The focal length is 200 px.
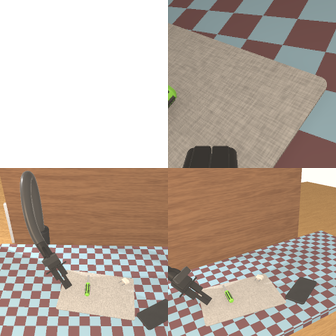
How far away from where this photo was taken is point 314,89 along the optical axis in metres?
0.165

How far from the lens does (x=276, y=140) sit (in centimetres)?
14.4

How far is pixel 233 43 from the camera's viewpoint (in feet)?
0.727

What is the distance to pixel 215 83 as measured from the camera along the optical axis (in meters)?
0.188

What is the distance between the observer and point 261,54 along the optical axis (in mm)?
203

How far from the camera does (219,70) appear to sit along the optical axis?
0.197m
